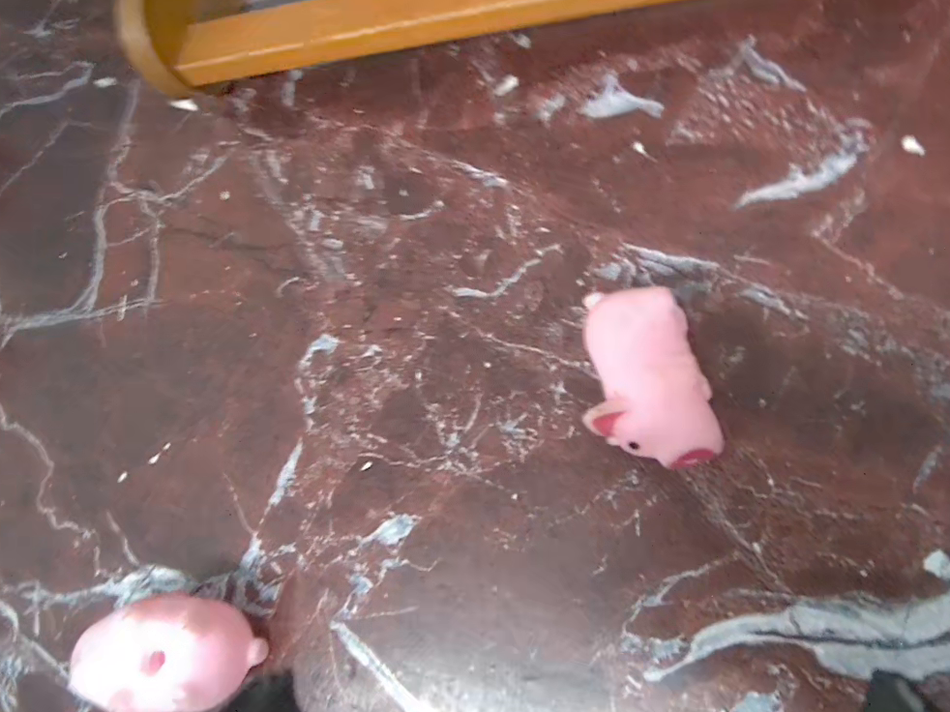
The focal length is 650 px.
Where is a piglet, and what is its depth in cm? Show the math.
Position in the image: (657, 418)
Endpoints: (618, 292), (662, 463)
Apparent span = √((662 − 618)² + (463 − 292)²) = 177 px
Physical span ≈ 4.2 cm
Distance = focal length × physical span / apparent span = 650 × 4.2 / 177 = 15.4 cm
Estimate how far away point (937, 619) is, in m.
0.15
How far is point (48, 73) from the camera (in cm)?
29.5
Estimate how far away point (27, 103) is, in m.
0.29
